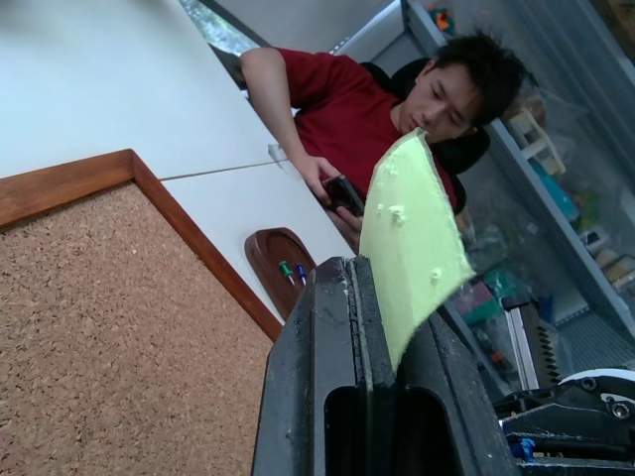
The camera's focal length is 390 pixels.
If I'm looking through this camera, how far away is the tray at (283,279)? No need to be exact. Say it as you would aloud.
Twelve inches

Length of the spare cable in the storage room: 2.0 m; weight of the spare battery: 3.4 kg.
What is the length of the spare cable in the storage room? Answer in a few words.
2.0 m

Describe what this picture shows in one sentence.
A gripper holds a pale green piece of paper near a wood-framed cork board on a white table, while a person in a red shirt sits behind it looking down at a dark device in their hands.

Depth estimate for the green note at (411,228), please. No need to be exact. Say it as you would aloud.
Three inches

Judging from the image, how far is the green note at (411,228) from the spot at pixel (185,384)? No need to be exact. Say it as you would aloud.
Six inches

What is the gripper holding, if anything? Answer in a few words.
A pale green paper note

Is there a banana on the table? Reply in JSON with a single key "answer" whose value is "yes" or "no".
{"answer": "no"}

